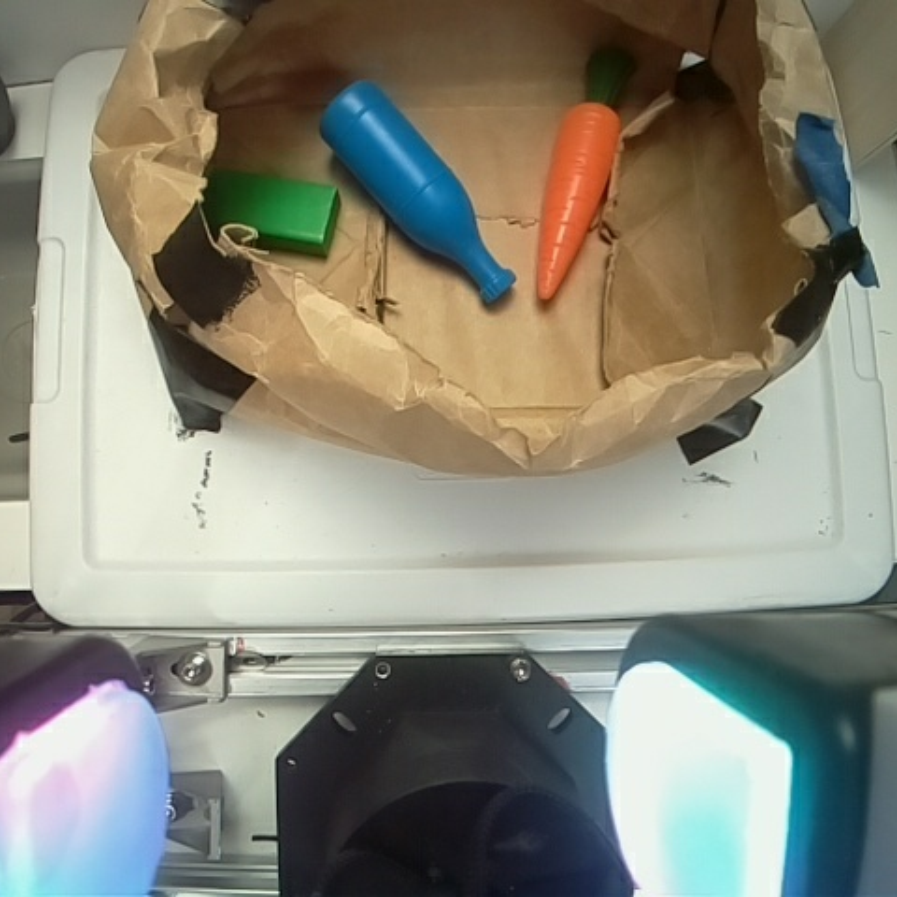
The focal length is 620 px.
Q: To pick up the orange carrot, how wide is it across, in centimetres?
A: 2.6 centimetres.
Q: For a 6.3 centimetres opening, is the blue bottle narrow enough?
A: Yes.
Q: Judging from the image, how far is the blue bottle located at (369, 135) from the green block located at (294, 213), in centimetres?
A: 4.8 centimetres.
